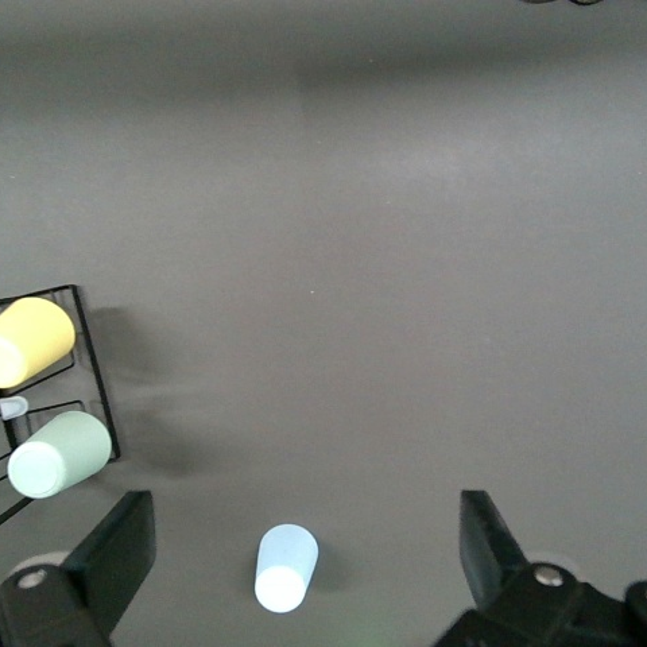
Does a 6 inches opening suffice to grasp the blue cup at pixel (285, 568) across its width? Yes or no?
Yes.
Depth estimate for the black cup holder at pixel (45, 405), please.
From the viewpoint of this photo, the black cup holder at pixel (45, 405) is 25.9 inches away.
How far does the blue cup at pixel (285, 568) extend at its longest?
From one end to the other, the blue cup at pixel (285, 568) is roughly 4.1 inches.
